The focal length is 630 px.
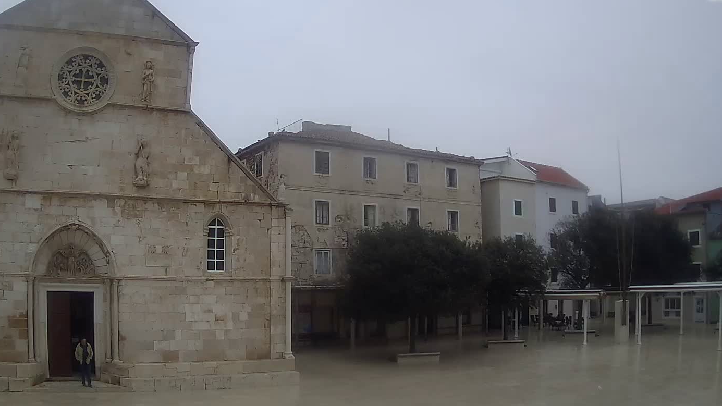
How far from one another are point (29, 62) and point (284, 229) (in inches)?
368

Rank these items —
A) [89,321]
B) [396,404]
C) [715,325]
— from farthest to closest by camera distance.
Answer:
[715,325] → [89,321] → [396,404]

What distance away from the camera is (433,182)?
1443 inches

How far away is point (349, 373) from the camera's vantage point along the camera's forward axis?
74.1 ft

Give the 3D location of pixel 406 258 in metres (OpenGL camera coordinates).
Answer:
(1.80, -2.22, -25.08)

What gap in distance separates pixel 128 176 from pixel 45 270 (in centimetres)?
371

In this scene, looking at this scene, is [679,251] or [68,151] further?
[679,251]

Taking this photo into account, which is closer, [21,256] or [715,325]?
[21,256]

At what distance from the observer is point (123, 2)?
20021 millimetres

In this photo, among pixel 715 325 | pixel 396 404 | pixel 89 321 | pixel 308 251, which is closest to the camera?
pixel 396 404

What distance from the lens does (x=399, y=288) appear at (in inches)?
984

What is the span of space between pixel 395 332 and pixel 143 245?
18.9m

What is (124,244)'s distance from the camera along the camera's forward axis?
748 inches

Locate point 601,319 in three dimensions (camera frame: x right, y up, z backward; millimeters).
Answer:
(17840, -8704, -46814)

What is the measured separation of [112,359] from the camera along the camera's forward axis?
1848 cm

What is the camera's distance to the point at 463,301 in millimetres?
26031

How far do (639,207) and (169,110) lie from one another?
1413 inches

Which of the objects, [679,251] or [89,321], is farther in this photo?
[679,251]

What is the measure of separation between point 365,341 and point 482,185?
14.6 metres

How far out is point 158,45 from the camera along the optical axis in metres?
20.3

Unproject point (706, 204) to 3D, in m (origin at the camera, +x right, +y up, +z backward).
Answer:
(25.09, -0.15, -46.41)

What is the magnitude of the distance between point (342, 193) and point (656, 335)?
18955 millimetres

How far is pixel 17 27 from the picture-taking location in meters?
19.0
